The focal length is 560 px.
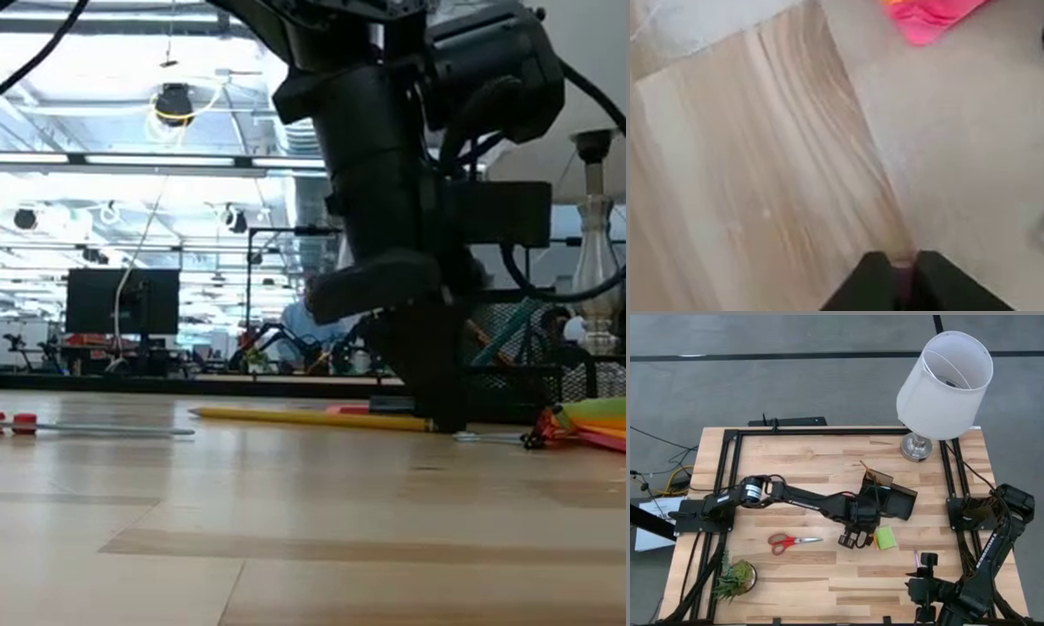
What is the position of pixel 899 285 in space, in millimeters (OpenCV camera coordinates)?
(10, 22, 91)

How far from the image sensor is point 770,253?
96 mm

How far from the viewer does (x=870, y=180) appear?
92mm

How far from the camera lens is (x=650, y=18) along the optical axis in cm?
9.8

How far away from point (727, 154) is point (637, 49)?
0.024 m

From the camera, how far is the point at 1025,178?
88 mm

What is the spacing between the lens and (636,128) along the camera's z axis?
10.0 centimetres

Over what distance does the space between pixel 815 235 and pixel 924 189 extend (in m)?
0.020

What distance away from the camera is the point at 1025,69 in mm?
87

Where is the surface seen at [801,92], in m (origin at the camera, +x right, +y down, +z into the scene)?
(-0.006, -0.010, 0.094)

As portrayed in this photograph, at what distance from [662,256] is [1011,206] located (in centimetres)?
6.2

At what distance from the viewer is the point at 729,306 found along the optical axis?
0.323ft

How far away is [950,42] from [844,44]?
0.055 ft

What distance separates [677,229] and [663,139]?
0.052 ft

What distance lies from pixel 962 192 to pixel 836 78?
28 mm

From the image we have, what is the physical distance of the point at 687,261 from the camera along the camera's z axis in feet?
0.327

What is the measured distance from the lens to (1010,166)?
8.8 cm

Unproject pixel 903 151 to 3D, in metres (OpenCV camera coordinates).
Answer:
(0.011, -0.001, 0.091)
